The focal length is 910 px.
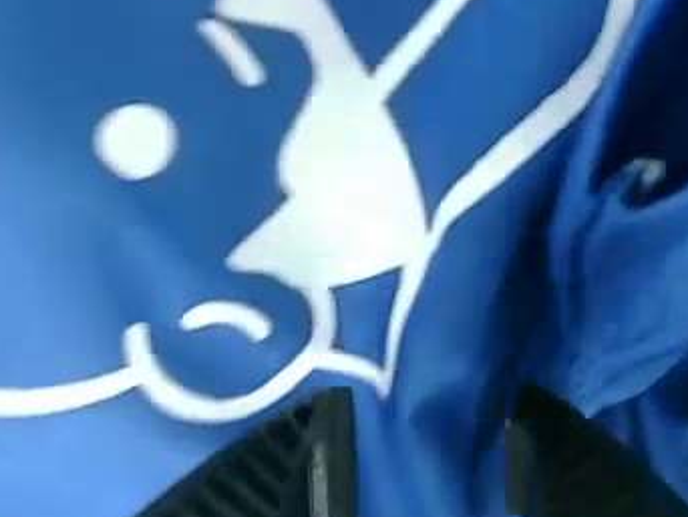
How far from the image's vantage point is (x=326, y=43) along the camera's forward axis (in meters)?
0.119

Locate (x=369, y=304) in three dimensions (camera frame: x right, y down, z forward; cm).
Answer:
(0.4, 0.7, 13.4)

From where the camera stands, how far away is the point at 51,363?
13.5cm

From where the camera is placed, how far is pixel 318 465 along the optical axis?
118mm

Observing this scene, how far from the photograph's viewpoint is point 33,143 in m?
0.126

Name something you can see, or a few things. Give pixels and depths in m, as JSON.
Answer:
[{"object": "blue shirt", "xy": [165, 39], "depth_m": 0.120}]

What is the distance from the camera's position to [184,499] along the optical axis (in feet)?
0.346

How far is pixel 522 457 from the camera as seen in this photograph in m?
0.117

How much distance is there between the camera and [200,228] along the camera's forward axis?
13.1 cm

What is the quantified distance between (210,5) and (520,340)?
2.44 inches

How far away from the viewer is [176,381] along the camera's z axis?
137mm

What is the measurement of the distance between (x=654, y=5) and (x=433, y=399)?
0.062 metres

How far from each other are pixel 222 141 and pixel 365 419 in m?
0.045

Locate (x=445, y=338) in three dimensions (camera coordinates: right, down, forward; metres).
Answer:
(0.015, 0.012, 0.130)

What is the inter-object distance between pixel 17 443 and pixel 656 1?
0.108m
